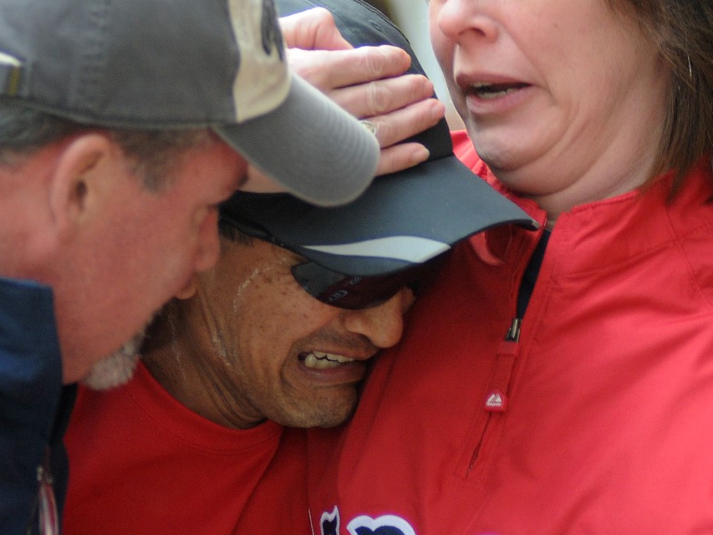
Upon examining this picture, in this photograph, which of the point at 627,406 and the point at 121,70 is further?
the point at 627,406

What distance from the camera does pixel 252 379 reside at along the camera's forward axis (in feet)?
7.11

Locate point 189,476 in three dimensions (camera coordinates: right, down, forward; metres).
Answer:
(-0.29, 0.36, 2.21)

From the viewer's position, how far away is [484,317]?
2099 millimetres

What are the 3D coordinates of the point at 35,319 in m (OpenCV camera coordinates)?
(-0.38, 0.06, 1.50)

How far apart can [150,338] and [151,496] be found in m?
0.27

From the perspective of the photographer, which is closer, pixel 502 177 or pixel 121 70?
pixel 121 70

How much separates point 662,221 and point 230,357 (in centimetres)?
75

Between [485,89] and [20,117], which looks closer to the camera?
[20,117]

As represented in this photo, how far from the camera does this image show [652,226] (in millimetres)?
1989

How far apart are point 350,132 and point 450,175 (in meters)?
0.28

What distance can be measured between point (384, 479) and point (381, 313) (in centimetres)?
28

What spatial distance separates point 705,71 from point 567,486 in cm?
68

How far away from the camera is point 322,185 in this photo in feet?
5.67

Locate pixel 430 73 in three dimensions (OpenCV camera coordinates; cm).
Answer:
(51, -133, 874)

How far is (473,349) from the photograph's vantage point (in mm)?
2088

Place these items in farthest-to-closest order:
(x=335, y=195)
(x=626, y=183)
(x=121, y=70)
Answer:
(x=626, y=183) > (x=335, y=195) > (x=121, y=70)

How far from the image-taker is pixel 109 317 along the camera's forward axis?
64.3 inches

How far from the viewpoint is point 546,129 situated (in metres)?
2.04

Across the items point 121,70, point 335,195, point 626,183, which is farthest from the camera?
point 626,183

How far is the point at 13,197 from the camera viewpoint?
4.90 feet

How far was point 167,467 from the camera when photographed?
7.24 feet

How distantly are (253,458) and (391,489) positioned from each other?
0.32 m
